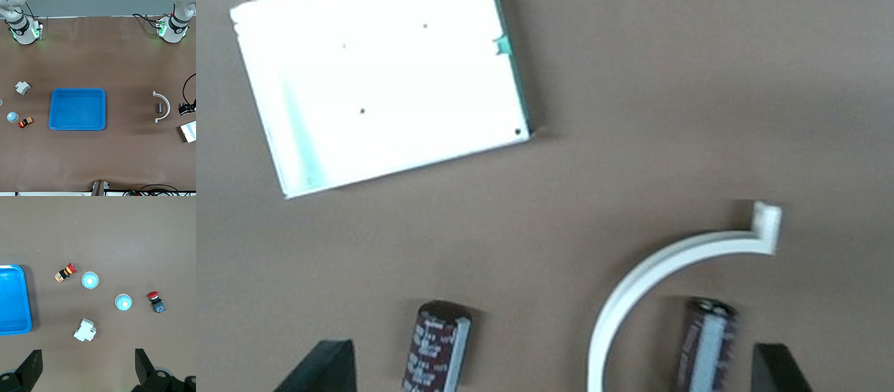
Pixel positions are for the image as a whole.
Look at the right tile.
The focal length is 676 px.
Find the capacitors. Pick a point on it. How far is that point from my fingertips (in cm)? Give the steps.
Where the fingertips would meet: at (553, 379), depth: about 16.4 cm
Capacitors: at (436, 349), depth: about 35.8 cm
Ahead = object depth - fingertip depth = 35.8 - 16.4 = 19.4 cm
Right of the fingertips: about -7.5 cm
Down from the fingertips: about 5.8 cm
Straight-line distance = sqrt(ahead^2 + right^2 + down^2) = sqrt(19.4^2 + (-7.5)^2 + 5.8^2) = 21.6 cm
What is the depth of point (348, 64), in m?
0.335
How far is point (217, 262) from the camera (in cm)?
38.4
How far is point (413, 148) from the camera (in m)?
0.339
